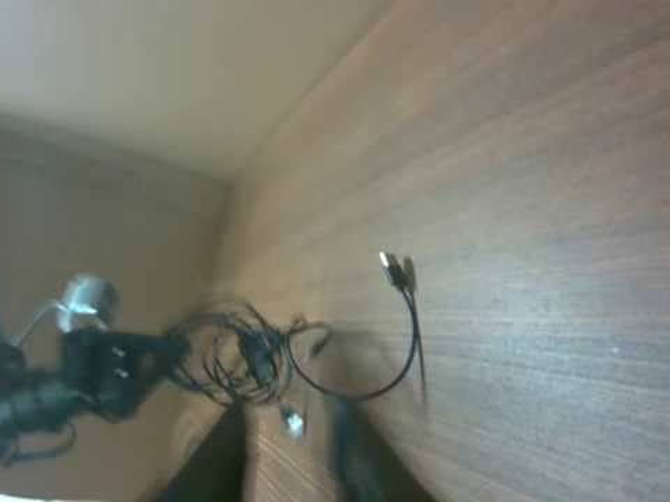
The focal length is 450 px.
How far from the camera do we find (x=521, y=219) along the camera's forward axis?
290 mm

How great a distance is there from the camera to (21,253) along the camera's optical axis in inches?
36.14

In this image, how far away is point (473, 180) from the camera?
337mm

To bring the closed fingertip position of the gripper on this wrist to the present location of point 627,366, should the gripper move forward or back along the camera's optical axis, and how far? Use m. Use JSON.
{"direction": "forward", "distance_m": 0.121}

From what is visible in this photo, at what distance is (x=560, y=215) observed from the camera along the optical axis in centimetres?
26.7

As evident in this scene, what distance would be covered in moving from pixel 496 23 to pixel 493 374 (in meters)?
0.27

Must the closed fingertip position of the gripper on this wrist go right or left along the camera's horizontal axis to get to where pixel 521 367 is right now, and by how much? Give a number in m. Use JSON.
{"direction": "right", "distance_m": 0.112}

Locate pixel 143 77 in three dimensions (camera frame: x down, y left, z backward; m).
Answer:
(-0.301, 0.333, -0.754)

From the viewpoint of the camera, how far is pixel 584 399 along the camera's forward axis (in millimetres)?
228

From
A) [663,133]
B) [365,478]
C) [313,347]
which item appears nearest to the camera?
[365,478]

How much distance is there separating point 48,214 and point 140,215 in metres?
0.20

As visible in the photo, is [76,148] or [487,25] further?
[76,148]

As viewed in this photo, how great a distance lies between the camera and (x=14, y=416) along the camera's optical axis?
1.191ft

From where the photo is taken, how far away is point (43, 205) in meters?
0.95

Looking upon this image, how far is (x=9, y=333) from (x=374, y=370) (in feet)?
2.89

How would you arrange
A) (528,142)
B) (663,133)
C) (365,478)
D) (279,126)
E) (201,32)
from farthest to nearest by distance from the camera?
(279,126) → (201,32) → (528,142) → (663,133) → (365,478)

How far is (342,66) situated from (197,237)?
611 millimetres

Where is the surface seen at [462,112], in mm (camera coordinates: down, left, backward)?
(-111, -101, -370)

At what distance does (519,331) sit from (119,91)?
2.669 feet

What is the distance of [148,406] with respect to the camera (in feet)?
3.20

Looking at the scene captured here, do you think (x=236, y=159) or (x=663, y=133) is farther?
(x=236, y=159)

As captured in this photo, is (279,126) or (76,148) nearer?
(279,126)

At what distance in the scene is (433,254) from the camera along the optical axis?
356mm

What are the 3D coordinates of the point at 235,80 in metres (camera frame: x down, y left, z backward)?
(-0.282, 0.165, -0.733)

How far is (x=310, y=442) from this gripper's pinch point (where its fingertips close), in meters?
0.38

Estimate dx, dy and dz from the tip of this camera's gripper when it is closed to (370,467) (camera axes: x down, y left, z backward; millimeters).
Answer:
(-4, -13, 31)

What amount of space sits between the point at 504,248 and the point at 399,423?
148mm
